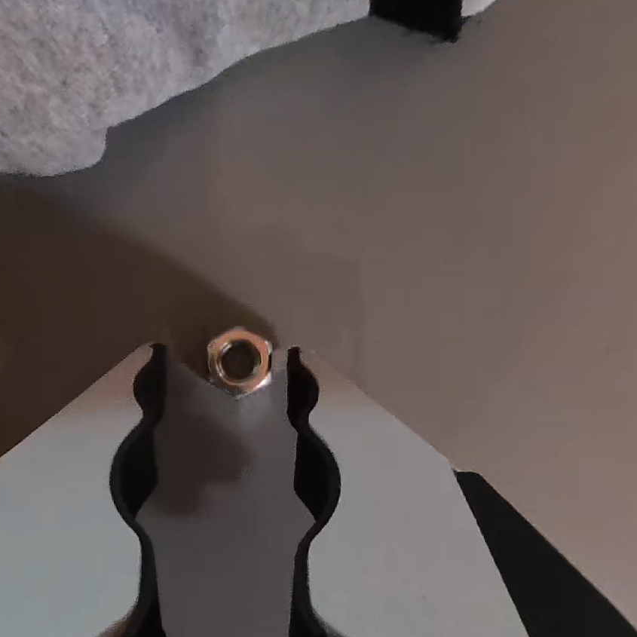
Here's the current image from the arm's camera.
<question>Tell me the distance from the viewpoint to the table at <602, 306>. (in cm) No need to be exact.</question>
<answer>18 cm</answer>
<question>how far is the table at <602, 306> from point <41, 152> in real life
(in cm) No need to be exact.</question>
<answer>15 cm</answer>
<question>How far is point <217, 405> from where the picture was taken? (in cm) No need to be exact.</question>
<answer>16 cm</answer>
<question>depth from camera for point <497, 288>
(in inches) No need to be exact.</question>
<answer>7 in</answer>
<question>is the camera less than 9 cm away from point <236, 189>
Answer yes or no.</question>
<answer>no</answer>
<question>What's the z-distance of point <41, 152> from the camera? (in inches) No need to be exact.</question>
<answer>5 in</answer>
